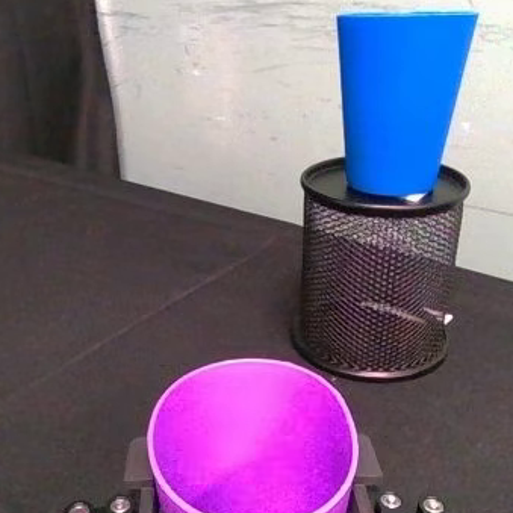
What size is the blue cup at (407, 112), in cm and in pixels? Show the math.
Real size ≈ 8.3 cm
Edge pixels: (406, 12), (409, 195)
Apparent size = √((409 - 406)² + (195 - 12)²) = 183 px
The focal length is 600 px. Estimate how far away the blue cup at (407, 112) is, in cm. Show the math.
Depth = focal length · real size / apparent size = 600 · 8.3 / 183 = 27.2 cm
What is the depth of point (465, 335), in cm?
35.3
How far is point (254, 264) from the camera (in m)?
0.452
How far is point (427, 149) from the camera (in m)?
0.277
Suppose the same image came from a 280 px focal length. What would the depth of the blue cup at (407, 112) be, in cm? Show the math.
Depth = focal length · real size / apparent size = 280 · 8.3 / 183 = 12.7 cm
